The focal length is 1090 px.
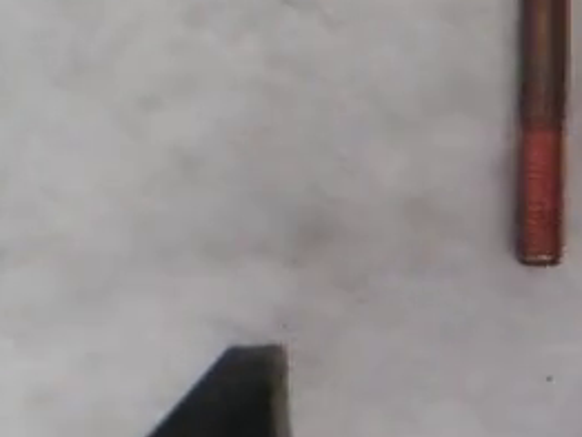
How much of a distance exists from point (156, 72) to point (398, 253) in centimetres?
5.6

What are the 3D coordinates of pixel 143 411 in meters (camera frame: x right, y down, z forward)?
(-0.025, 0.033, 0.201)

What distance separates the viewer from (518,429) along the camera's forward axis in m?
0.212

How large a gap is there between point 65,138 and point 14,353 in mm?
37

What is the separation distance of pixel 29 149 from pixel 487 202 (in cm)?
8.4

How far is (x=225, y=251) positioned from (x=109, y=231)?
0.020 meters

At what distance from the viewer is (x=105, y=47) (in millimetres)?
199

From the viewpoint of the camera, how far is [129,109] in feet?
0.654

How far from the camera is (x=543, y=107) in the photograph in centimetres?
20.4

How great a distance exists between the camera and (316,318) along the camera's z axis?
0.205m

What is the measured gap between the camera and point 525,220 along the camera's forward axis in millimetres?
205

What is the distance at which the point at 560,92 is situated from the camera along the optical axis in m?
0.206

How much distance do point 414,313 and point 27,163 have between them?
0.243 ft

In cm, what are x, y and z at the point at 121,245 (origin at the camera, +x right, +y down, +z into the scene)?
(-2.9, 0.4, 19.9)

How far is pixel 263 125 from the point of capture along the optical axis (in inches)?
7.99

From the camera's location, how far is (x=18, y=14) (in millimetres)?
196

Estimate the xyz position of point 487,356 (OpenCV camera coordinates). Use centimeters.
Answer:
(3.8, 2.6, 21.0)

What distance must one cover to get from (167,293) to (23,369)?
26 mm
